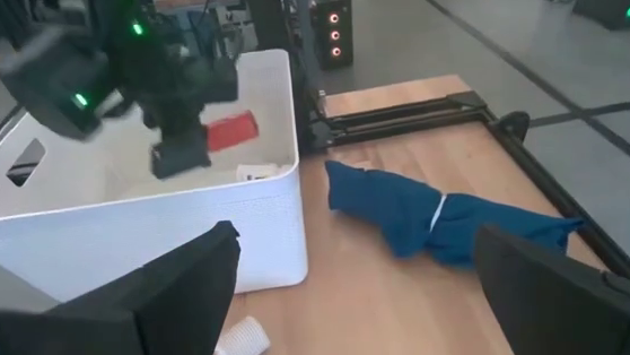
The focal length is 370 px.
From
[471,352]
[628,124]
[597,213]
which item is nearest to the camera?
[471,352]

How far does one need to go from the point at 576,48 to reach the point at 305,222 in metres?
2.977

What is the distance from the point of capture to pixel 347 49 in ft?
8.838

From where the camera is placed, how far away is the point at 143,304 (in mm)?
62

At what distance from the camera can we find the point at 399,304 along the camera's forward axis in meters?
0.467

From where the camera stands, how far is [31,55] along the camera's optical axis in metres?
0.273

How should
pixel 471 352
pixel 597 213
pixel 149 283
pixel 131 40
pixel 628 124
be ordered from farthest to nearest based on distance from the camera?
pixel 628 124
pixel 597 213
pixel 471 352
pixel 131 40
pixel 149 283

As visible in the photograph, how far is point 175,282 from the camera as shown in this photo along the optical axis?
7.2 cm

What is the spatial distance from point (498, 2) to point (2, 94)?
4.378 metres

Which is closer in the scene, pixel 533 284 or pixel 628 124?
pixel 533 284

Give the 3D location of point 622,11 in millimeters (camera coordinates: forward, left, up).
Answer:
(2680, -2293, 1232)

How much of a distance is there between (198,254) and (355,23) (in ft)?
11.918

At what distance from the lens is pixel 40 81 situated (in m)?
0.274

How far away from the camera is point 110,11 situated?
289mm

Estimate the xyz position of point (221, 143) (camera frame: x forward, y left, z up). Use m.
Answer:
(0.386, 0.098, 0.036)

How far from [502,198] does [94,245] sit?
566mm

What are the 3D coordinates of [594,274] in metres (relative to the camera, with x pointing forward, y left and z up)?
(0.072, -0.057, -0.020)

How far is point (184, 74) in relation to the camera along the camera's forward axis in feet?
1.209

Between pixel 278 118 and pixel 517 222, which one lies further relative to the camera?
pixel 278 118

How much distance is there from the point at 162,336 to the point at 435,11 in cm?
384.1

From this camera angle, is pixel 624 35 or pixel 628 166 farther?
pixel 624 35

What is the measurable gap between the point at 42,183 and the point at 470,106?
0.742m

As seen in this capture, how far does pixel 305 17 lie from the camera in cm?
248.7
